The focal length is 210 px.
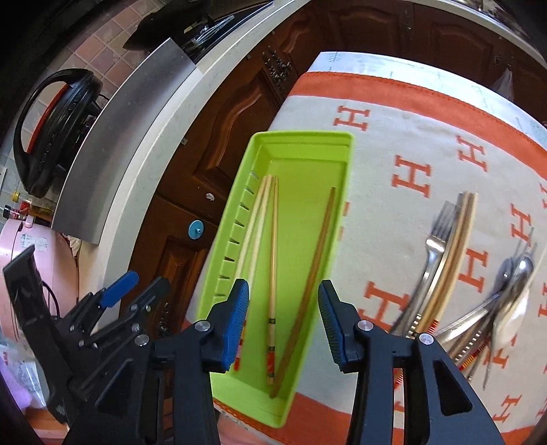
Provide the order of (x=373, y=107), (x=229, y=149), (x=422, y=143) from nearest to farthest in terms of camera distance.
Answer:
(x=422, y=143)
(x=373, y=107)
(x=229, y=149)

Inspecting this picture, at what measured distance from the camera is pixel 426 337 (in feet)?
0.206

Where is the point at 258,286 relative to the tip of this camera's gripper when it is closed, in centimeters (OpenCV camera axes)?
(-2.7, 2.1, 9.6)

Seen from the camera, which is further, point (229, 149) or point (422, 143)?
point (229, 149)

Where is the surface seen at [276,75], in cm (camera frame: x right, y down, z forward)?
(-1.6, -39.0, 41.1)

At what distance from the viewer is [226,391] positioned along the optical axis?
0.173 metres

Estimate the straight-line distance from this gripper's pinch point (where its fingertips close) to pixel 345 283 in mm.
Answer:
94

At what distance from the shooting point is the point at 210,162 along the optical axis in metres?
0.358

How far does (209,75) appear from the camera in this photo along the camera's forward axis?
0.817 ft

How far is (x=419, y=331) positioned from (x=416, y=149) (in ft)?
0.671

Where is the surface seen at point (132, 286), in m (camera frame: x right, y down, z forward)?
(-0.168, 0.058, 0.187)

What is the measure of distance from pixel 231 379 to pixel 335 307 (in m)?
0.194

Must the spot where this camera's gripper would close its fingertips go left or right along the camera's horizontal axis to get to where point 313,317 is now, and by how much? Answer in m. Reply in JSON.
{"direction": "right", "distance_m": 0.025}

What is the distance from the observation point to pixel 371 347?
0.207 feet

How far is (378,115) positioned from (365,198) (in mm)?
131

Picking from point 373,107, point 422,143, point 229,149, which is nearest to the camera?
point 422,143

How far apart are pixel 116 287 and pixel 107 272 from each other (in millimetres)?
65

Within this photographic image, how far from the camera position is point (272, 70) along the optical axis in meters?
0.393

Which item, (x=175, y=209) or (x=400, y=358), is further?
(x=175, y=209)

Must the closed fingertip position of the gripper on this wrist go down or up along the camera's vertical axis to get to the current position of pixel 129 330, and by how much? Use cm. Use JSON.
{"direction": "down", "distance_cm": 3.2}

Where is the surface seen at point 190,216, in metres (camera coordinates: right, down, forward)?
(-0.164, -0.032, 0.350)

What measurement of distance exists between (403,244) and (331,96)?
0.242m

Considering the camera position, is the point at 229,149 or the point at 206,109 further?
the point at 229,149

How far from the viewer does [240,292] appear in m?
0.105

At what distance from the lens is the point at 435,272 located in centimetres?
16.7

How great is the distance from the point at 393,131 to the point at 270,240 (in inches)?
8.19

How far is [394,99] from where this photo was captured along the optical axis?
22.9 cm
